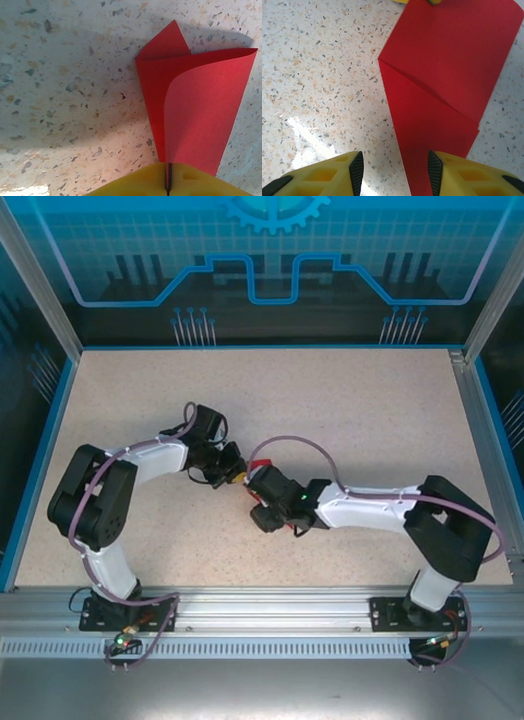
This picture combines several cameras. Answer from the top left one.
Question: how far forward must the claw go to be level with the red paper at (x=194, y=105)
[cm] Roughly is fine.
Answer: 4 cm or so.

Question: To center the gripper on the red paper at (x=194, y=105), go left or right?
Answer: Right, as far as I can tell.

